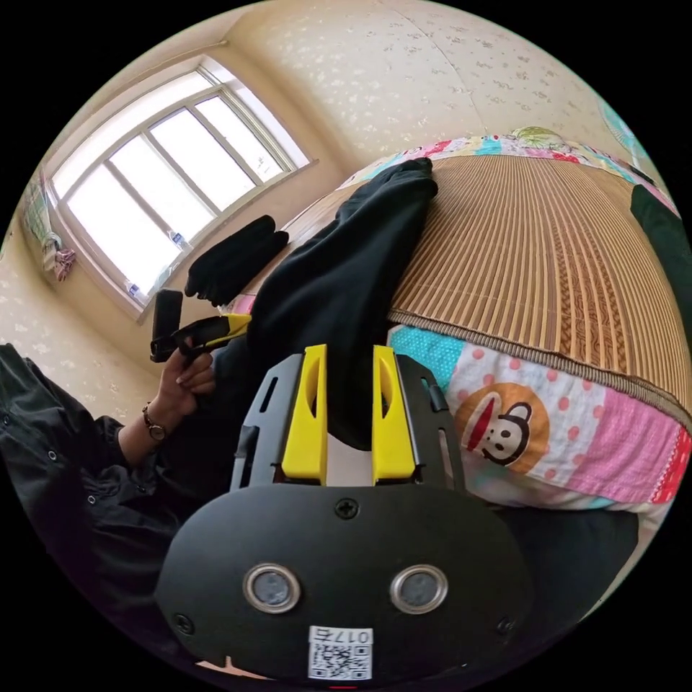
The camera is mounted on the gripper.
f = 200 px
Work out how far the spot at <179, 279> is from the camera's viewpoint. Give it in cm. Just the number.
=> 109.2
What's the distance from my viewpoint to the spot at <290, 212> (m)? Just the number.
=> 1.443
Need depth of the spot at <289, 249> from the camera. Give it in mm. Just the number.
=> 635
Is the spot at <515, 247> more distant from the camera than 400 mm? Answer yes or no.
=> No
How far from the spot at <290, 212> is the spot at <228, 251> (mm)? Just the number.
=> 1223
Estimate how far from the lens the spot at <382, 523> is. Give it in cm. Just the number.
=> 4.1
